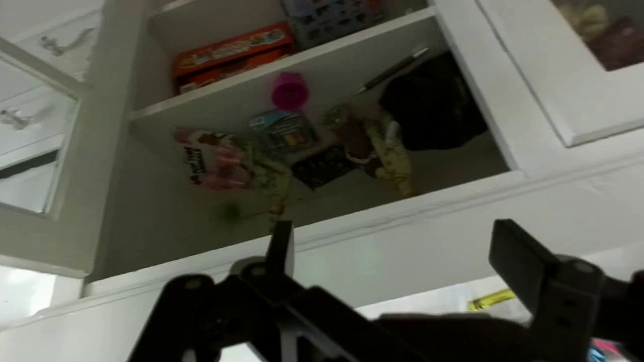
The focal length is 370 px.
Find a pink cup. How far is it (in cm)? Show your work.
Position in the image: (290, 91)
Edge pixels: (272, 91), (309, 91)
Size in the image = 309 - 272 = 37 px
Physical size ~ 5.6 cm
Depth = focal length * physical size / size in the image = 370 * 5.6 / 37 = 56.0 cm
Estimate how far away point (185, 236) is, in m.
0.714
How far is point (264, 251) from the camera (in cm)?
38.2
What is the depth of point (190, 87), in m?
0.765
